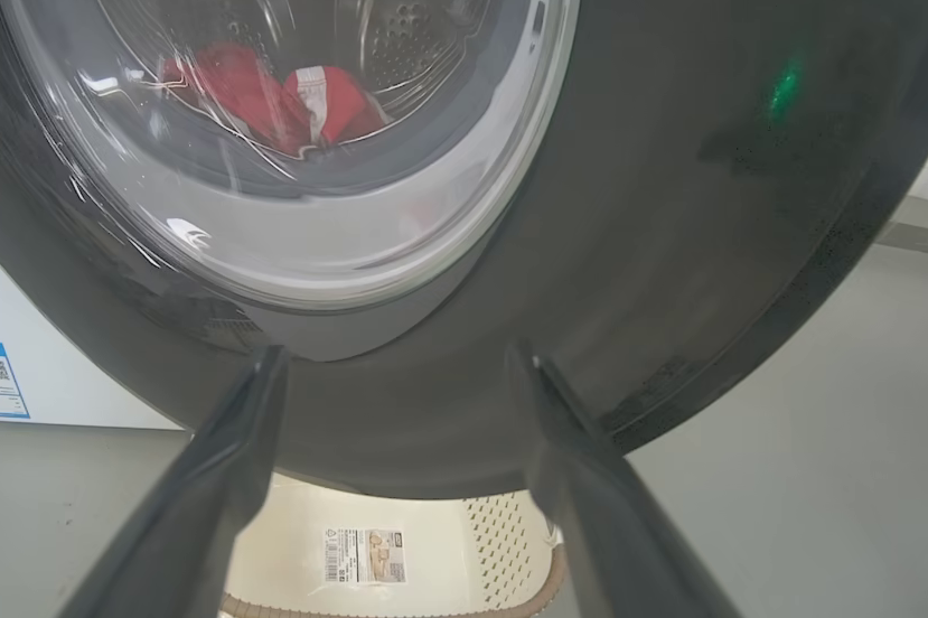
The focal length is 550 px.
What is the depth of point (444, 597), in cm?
53.7
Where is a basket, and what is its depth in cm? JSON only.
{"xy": [472, 549], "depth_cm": 57.5}
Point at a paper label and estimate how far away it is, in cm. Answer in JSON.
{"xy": [364, 552], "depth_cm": 55.9}
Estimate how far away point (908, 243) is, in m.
1.52
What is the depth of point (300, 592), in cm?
51.6
